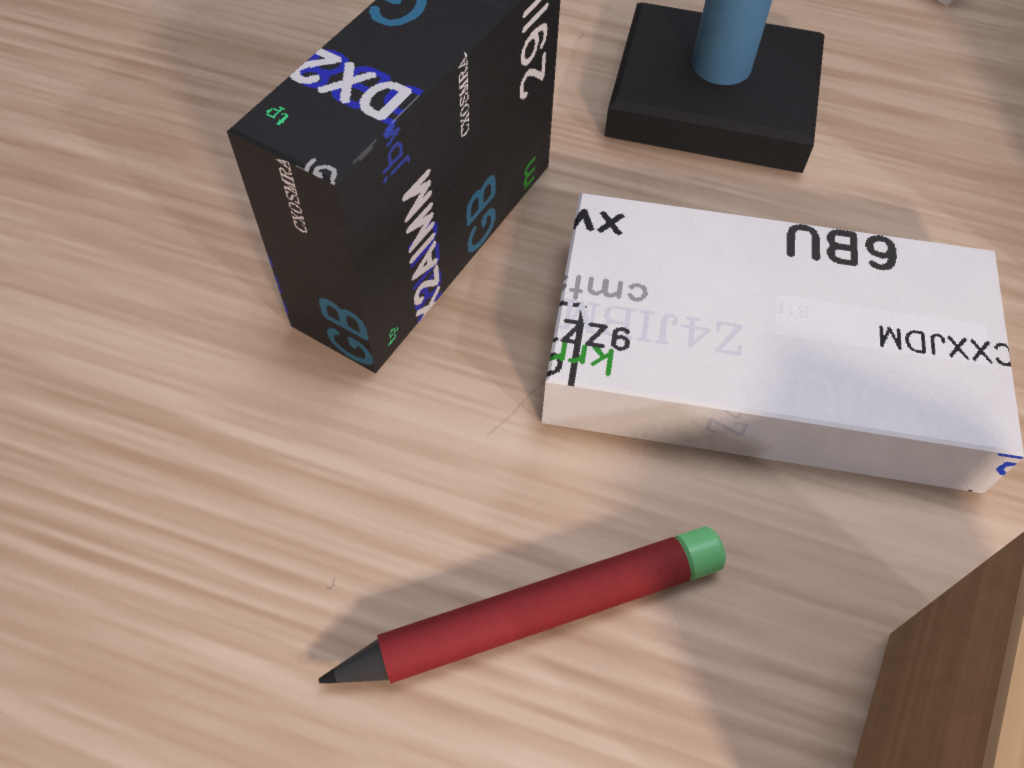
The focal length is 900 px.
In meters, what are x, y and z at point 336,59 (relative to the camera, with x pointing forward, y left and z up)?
(0.191, 0.037, 0.069)

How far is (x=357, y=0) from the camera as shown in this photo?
31.2 centimetres

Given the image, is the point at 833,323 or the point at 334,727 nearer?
the point at 334,727

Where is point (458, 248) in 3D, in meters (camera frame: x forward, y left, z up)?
(0.240, 0.014, 0.036)

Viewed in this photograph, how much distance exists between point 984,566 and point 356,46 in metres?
0.161

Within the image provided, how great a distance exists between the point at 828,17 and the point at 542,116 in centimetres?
13.1

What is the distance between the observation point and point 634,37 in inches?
11.06

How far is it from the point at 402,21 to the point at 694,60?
0.359 feet

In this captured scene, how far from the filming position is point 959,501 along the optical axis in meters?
0.216

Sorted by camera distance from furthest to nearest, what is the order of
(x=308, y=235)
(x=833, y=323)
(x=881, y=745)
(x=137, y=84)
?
(x=137, y=84), (x=833, y=323), (x=308, y=235), (x=881, y=745)

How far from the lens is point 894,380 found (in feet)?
0.685

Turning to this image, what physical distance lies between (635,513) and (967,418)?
3.07 inches

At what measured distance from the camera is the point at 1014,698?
0.428 feet

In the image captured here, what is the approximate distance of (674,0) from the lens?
0.315 metres

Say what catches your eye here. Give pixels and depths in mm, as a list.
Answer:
- pen [533, 608]: 190 mm

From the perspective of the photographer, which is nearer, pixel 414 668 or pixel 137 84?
pixel 414 668

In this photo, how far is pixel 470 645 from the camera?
0.615 feet

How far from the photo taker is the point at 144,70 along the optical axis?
291 mm
